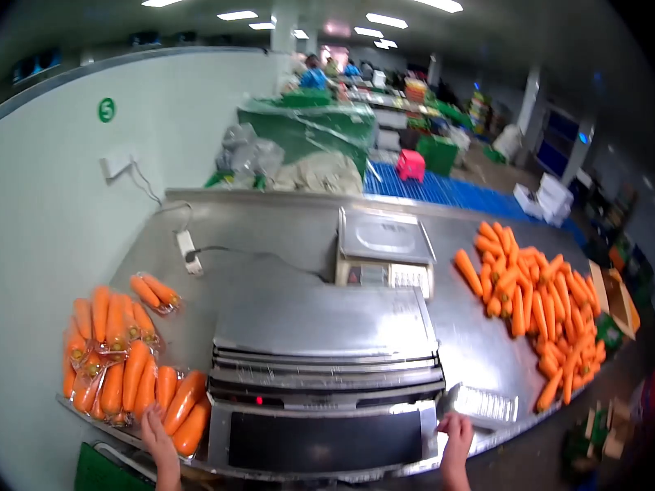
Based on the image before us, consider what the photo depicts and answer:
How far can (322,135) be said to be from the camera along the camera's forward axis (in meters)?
2.11

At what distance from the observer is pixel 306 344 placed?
1.535ft

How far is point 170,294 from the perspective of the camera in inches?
26.11

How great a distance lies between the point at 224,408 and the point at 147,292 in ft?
1.56

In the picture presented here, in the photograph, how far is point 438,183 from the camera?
9.576ft

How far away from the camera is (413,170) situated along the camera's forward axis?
272.6 cm

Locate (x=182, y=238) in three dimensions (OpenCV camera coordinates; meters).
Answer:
(-0.547, -0.026, 0.846)

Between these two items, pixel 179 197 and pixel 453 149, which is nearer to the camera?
pixel 179 197

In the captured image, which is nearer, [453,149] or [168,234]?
[168,234]

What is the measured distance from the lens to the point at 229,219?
94.4cm

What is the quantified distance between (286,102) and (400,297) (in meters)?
2.02

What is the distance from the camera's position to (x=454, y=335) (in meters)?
0.70

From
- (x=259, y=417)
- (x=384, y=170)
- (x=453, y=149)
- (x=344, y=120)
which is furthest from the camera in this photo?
(x=453, y=149)

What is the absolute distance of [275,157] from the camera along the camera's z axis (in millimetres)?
1910

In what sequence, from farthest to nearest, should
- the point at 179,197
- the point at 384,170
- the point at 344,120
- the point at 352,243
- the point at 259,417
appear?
the point at 384,170, the point at 344,120, the point at 179,197, the point at 352,243, the point at 259,417

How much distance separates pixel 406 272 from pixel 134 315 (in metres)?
0.86

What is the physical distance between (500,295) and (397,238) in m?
0.46

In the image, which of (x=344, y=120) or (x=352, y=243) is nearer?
(x=352, y=243)

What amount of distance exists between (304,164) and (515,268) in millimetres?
1630

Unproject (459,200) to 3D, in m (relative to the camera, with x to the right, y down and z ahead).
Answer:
(1.631, -0.544, 2.766)

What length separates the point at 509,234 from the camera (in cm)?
107.0

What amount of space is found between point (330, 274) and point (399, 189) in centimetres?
206.0

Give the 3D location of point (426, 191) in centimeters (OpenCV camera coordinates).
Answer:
(115.3, -61.9, 272.8)
